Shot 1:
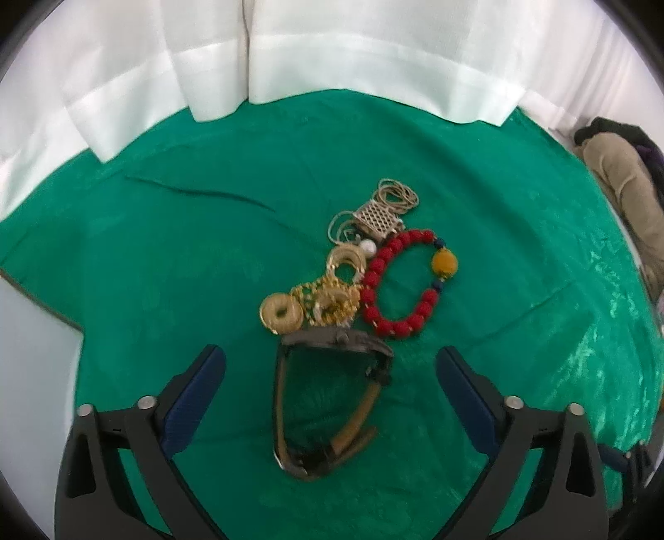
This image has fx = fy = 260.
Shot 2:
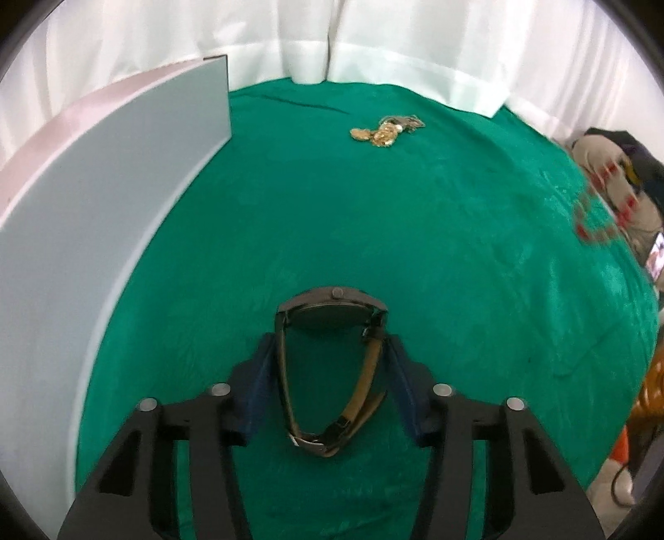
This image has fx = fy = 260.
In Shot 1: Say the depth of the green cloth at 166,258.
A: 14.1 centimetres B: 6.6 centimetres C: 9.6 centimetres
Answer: A
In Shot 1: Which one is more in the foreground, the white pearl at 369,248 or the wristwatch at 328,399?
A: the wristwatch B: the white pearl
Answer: A
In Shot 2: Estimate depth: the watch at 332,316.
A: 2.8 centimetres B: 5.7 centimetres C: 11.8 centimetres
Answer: C
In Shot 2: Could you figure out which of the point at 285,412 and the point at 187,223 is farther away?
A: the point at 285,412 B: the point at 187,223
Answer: B
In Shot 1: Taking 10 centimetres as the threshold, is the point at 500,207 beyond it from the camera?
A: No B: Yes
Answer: B
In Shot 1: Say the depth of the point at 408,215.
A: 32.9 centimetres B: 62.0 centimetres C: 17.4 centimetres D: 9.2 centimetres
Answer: C
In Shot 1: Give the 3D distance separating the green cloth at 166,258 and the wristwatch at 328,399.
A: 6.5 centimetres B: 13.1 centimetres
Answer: B
